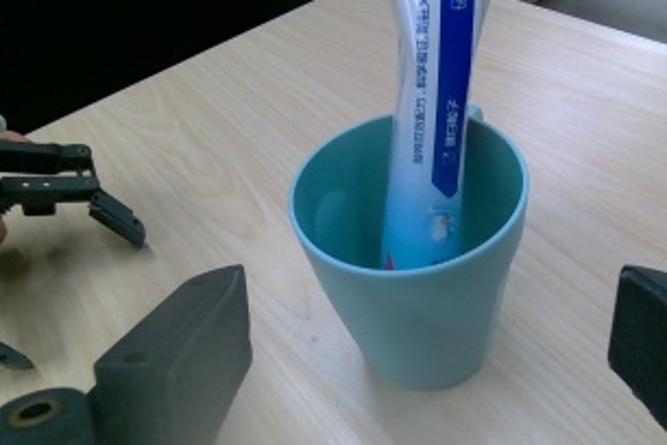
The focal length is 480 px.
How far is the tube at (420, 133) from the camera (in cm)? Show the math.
True size ≈ 2.5 cm
Edges: (394, 132), (465, 136)
Apparent size = √((465 - 394)² + (136 - 132)²) = 71 px
Distance from the camera = focal length · true size / apparent size = 480 · 2.5 / 71 = 16.9 cm
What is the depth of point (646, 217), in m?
0.272
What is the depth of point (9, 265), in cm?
33.1
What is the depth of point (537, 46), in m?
0.408
